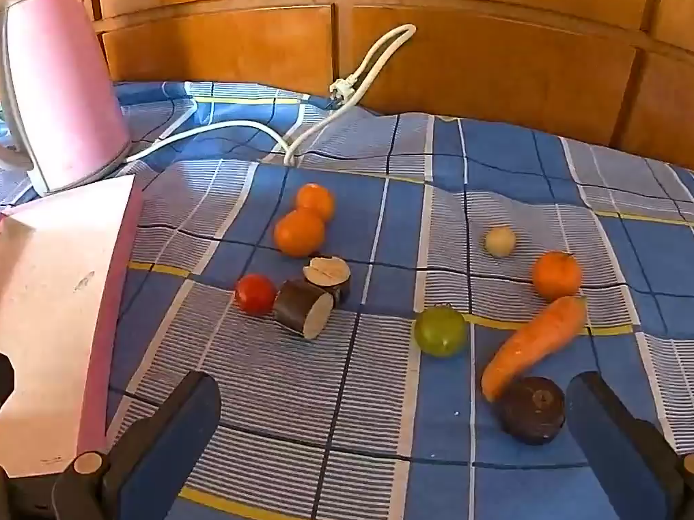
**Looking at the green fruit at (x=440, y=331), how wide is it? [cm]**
about 3.4 cm

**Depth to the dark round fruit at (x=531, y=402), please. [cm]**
about 22.0 cm

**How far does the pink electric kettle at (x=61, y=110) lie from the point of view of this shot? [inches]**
about 12.7 in

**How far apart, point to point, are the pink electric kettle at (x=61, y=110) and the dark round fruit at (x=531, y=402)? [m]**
about 0.499 m

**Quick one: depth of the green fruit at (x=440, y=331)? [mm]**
about 256 mm

